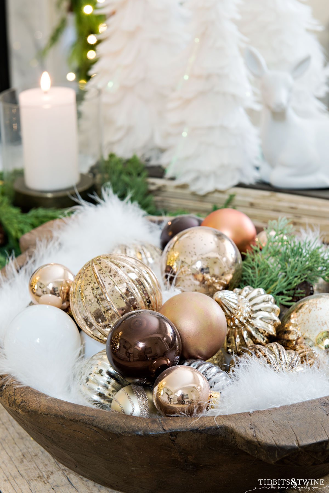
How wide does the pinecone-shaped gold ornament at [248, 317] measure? My estimate is 6.3 centimetres.
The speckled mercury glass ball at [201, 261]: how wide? Looks like 9.0 centimetres.
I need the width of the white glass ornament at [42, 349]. Just about 7.4 centimetres.
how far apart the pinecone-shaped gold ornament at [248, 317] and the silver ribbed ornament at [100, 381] ~17.5 centimetres
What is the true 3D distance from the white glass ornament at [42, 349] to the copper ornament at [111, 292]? It's about 8.8 centimetres.
